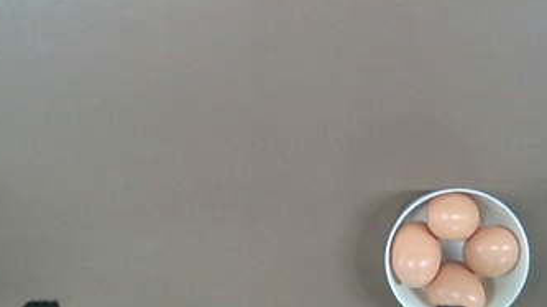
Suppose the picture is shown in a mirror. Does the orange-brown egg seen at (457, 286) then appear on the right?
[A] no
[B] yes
A
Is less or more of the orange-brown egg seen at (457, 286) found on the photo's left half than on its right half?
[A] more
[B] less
B
